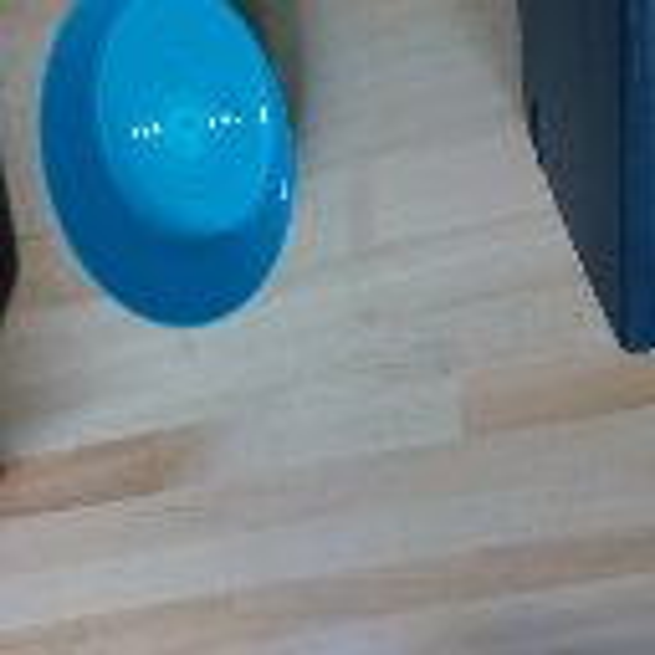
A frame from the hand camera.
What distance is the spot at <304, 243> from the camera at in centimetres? 35.7 cm.
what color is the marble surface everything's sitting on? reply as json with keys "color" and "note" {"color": "light tan", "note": "it's not marble, it looks like wood"}
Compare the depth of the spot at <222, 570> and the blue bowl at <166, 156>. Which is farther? The spot at <222, 570>.
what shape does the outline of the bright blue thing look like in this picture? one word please oval
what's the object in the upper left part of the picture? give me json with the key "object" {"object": "bowl"}
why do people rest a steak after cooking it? so it keeps its juices
